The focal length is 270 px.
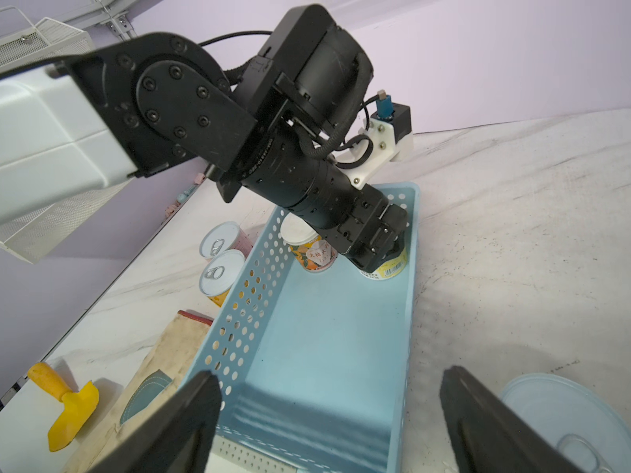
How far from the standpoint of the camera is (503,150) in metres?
0.417

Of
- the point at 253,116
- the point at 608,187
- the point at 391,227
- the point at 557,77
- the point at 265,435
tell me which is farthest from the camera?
the point at 557,77

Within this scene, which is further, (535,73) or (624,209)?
(535,73)

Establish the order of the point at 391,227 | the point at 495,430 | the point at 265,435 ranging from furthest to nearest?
1. the point at 265,435
2. the point at 391,227
3. the point at 495,430

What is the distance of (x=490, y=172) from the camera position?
1.309ft

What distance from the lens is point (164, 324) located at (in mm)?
461

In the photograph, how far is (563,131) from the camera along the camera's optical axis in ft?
1.290

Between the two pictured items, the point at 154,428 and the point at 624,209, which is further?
the point at 624,209

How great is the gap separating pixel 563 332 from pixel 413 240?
6.34 inches

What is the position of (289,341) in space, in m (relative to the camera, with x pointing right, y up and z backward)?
(-0.033, -0.126, -0.348)

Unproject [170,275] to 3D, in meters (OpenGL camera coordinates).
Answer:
(-0.288, -0.071, -0.546)

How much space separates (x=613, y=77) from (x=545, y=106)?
7.8 centimetres

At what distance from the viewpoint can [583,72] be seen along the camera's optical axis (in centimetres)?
36.6

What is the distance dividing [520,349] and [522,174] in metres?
0.248

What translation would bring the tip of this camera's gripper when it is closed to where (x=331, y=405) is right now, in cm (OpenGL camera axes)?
(1.3, -11.7, -18.7)

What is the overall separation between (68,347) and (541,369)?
0.731m

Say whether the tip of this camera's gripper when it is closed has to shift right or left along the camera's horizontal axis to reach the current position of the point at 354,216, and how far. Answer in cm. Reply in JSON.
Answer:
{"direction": "right", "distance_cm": 3.2}

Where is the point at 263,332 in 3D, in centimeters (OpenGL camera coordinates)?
(-7.0, -12.2, -36.9)

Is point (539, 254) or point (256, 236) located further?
point (256, 236)

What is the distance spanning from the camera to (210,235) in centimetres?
47.0

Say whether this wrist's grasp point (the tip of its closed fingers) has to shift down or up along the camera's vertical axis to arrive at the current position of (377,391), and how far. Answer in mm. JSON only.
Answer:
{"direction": "down", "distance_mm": 99}

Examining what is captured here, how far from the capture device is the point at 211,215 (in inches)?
25.08

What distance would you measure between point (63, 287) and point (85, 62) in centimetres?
67.5

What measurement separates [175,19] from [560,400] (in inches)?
32.50

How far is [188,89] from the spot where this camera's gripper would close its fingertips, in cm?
14.7

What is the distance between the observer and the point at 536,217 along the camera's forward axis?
0.325m

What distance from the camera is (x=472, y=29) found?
0.382 meters
